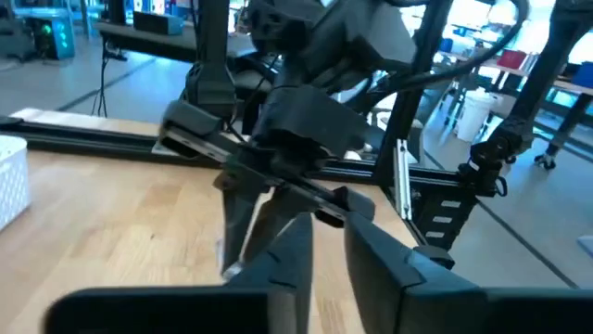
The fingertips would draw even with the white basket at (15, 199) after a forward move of 22 centimeters.
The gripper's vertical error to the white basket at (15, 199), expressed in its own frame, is 10 centimeters down.
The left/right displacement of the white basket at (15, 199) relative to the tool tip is 35 centimeters left.
